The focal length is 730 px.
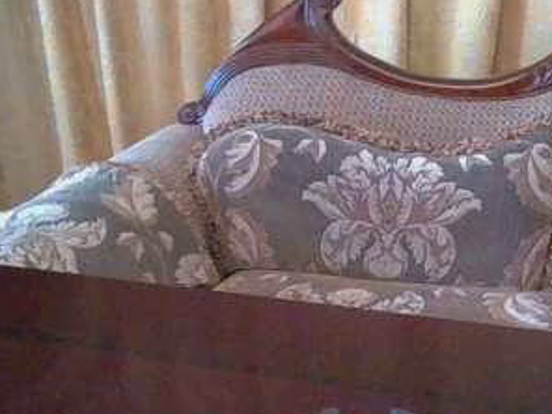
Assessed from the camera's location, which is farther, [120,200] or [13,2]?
[13,2]

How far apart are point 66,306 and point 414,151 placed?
1.022 meters

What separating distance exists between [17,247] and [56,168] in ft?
4.870

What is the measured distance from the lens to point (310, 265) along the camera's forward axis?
136.4 centimetres

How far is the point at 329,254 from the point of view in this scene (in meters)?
1.348

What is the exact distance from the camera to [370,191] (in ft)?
4.389

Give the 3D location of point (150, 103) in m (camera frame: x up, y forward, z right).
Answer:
(0.323, 2.375, -0.392)

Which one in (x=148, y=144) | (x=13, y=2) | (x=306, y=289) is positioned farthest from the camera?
(x=13, y=2)

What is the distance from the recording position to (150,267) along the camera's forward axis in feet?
4.096

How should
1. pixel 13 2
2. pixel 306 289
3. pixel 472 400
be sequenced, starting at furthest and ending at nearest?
pixel 13 2 → pixel 306 289 → pixel 472 400

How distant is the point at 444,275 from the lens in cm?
129.6

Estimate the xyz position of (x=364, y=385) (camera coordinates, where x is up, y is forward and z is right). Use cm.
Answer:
(-8.5, 34.0, 4.2)

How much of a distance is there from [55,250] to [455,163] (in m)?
0.709

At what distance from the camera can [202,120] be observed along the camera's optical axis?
1.679 meters

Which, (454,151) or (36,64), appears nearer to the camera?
(454,151)

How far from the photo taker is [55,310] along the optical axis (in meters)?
0.431

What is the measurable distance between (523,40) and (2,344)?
71.82 inches

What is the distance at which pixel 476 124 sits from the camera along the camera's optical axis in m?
1.418

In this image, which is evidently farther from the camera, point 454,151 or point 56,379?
point 454,151

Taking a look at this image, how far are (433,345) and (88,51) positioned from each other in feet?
7.207

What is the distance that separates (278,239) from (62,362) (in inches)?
39.54

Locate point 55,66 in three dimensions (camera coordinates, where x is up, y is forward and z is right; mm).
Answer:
(434, 2370, -683)

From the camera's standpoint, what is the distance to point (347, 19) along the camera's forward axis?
6.809ft
